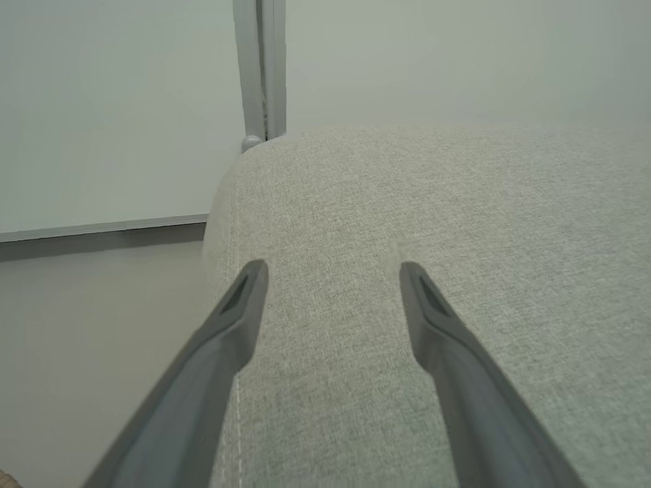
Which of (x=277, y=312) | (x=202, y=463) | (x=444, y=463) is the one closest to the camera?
(x=202, y=463)

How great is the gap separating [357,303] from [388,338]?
0.023 metres

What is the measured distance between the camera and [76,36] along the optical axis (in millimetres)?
454

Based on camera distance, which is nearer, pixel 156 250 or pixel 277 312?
pixel 277 312

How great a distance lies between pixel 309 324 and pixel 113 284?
607mm

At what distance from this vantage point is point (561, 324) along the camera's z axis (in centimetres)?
13.8

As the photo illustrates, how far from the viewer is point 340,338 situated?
14.5cm

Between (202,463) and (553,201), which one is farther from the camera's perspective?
(553,201)

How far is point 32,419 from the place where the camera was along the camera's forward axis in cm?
42.5

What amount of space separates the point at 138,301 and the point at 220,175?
273 millimetres

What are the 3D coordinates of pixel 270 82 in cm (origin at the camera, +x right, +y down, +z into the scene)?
(-9.2, -27.1, 55.4)

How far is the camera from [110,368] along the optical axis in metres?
0.487

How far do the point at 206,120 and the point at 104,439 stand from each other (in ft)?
1.622

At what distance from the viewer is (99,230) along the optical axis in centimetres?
64.0

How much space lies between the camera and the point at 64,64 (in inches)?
18.48

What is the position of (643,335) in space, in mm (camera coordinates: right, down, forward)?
(128, 37, 132)

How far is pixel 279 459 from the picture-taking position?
0.118 metres

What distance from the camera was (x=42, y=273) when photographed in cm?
62.7

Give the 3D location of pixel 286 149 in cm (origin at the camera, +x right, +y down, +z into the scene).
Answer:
(-3.6, -8.5, 30.1)

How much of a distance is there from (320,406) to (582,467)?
85mm

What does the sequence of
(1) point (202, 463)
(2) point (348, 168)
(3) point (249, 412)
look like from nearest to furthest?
(1) point (202, 463)
(3) point (249, 412)
(2) point (348, 168)

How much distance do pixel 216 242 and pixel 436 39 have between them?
0.549 m

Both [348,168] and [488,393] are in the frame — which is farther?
[348,168]
